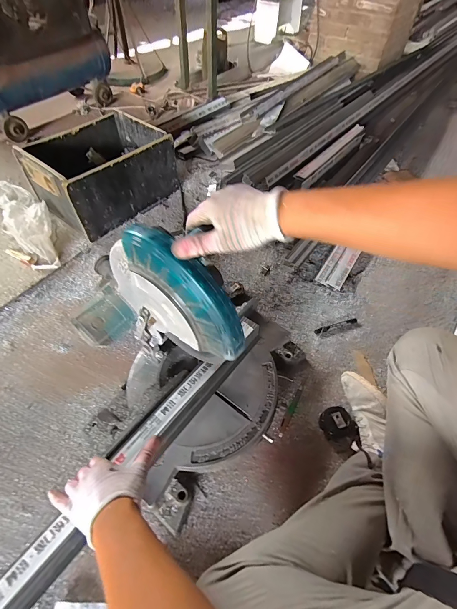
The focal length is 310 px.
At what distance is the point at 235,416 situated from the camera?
0.638 m

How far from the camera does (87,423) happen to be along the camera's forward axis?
2.252ft

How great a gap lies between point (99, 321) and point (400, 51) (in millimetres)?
2695

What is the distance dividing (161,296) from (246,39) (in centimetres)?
261.1

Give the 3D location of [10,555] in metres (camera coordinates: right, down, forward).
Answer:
(-0.400, 0.461, 0.564)

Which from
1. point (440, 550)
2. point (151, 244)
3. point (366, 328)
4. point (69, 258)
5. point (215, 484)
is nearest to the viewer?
point (151, 244)

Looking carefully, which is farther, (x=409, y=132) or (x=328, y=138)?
(x=409, y=132)

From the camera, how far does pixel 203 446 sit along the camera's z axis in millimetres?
604

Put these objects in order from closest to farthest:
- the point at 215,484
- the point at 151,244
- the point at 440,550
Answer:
the point at 151,244, the point at 440,550, the point at 215,484

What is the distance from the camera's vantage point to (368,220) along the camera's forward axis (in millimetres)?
324

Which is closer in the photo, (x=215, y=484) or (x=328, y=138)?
(x=215, y=484)

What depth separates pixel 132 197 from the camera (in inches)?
43.68

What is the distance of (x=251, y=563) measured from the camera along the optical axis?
1.359 feet

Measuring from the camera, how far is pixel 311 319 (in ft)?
2.873

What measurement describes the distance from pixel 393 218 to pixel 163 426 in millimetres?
478

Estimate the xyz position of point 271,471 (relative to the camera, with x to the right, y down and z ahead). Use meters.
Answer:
(0.091, 0.353, 0.651)

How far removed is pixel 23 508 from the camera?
0.608 m

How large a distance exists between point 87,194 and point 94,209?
53 millimetres

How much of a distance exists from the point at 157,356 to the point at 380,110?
1.702 meters

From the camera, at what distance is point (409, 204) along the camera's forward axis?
1.006ft

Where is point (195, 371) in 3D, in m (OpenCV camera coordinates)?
(-0.067, 0.135, 0.617)

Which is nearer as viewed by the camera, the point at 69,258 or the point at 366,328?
the point at 366,328

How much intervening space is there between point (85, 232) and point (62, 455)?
70.2 centimetres
